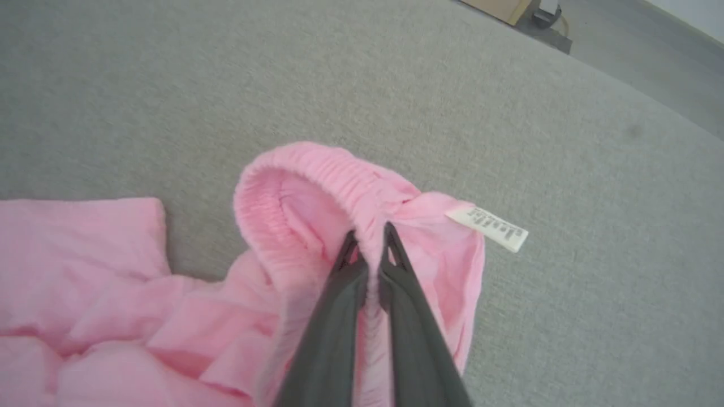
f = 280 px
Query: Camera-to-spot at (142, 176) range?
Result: Around 17.0cm.
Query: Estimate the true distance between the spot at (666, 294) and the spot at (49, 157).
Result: Around 41.7cm.
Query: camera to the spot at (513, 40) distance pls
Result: Around 21.7cm.
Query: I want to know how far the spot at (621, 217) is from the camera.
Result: Around 18.8cm.
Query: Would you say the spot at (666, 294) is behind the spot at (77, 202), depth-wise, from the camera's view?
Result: Yes.
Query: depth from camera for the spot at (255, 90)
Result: Around 18.6cm.
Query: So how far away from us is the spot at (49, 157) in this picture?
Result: Around 17.0cm.
